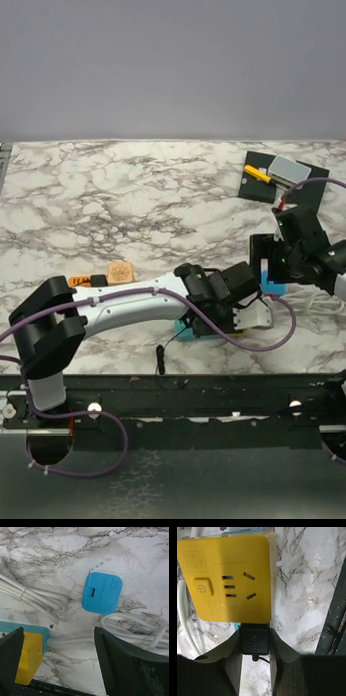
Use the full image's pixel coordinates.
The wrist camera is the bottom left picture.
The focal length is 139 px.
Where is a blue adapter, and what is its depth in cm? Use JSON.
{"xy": [101, 594], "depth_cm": 22.0}
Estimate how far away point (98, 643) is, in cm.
13.3
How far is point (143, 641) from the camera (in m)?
0.209
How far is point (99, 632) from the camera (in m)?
0.126
